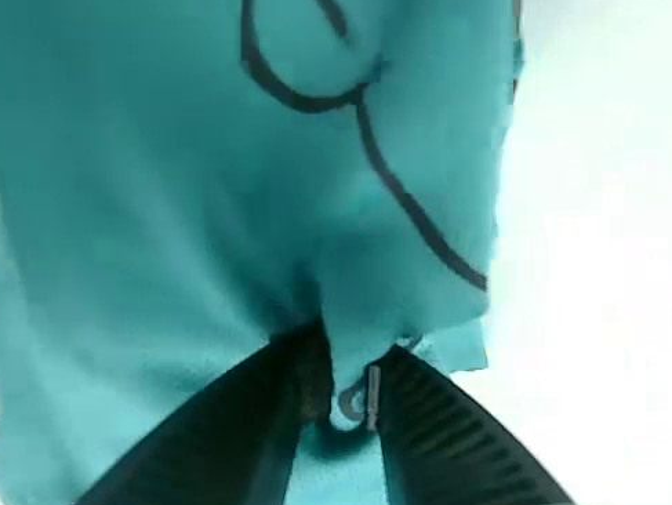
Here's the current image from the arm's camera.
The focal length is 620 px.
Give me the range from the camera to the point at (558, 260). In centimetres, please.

16.0cm

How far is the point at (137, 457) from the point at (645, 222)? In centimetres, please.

12.9cm

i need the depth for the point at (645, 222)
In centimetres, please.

15.4cm

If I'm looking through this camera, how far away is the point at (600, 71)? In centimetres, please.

13.9cm

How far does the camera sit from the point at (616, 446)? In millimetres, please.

185mm

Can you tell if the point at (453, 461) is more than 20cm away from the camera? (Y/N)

N

